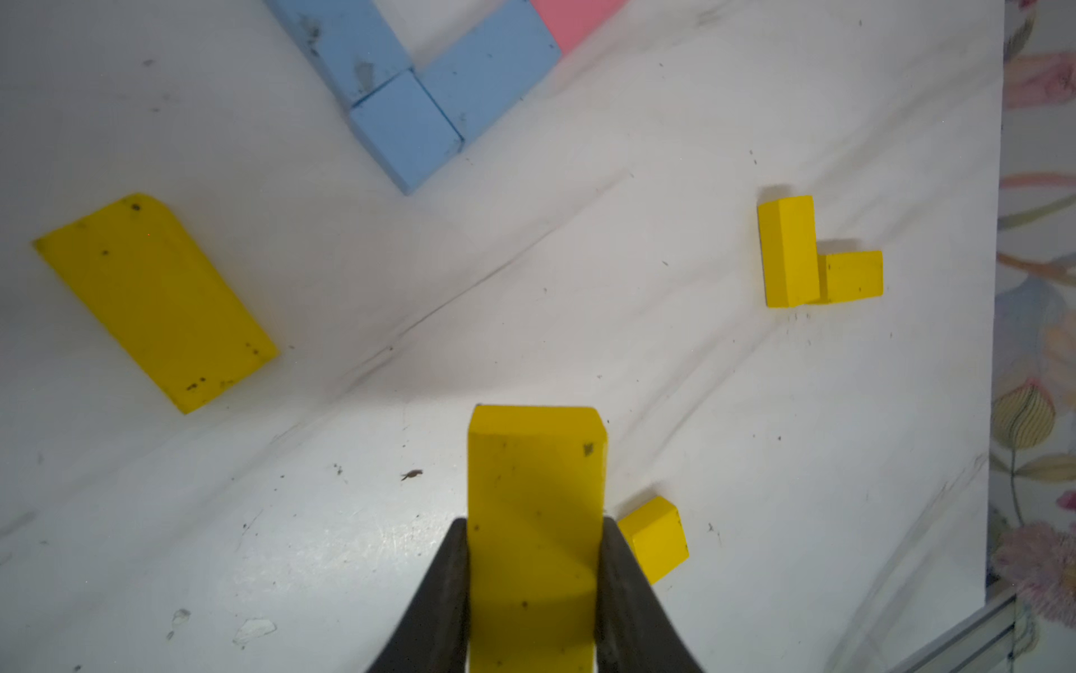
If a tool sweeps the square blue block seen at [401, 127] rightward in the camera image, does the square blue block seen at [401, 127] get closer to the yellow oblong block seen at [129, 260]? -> no
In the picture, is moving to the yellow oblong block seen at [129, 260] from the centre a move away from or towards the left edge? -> towards
